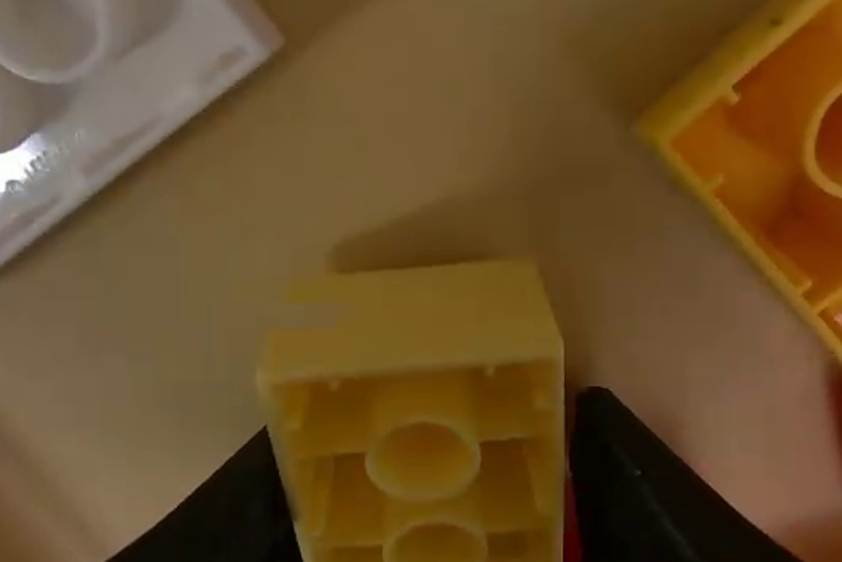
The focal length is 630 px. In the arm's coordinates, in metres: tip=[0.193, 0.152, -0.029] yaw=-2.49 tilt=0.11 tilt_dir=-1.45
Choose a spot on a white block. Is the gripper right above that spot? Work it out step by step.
White block: pixel (42, 26)
Spot straight below the gripper: (449, 433)
Gap right in the image ≈ -0.043 m
Gap up in the image ≈ 0.061 m
Image right, in the arm's axes = (cos(yaw), sin(yaw)) = (cos(-2.49), sin(-2.49)) = (-0.795, -0.606)
Image up, in the arm's axes = (-sin(yaw), cos(yaw)) = (0.606, -0.795)
Move = gap right × image right + gap up × image up = -0.043 × (-0.795, -0.606) + 0.061 × (0.606, -0.795) = (0.071, -0.022) m
New position = tip + move = (0.193, 0.152) + (0.071, -0.022) = (0.264, 0.130) m
Distance to move = √(0.071² + (-0.022)²) = 0.074 m
Lined up (within 0.02 m)? 0.074 ≥ 0.02, so no
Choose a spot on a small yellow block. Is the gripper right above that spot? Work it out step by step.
Small yellow block: pixel (421, 329)
Spot straight below the gripper: (449, 433)
Gap right in the image ≈ -0.004 m
Gap up in the image ≈ 0.027 m
Image right, in the arm's axes = (cos(yaw), sin(yaw)) = (cos(-2.49), sin(-2.49)) = (-0.795, -0.606)
Image up, in the arm's axes = (-sin(yaw), cos(yaw)) = (0.606, -0.795)
Move = gap right × image right + gap up × image up = -0.004 × (-0.795, -0.606) + 0.027 × (0.606, -0.795) = (0.020, -0.019) m
New position = tip + move = (0.193, 0.152) + (0.020, -0.019) = (0.213, 0.133) m
Distance to move = √(0.020² + (-0.019)²) = 0.028 m
Lined up (within 0.02 m)? 0.028 ≥ 0.02, so no
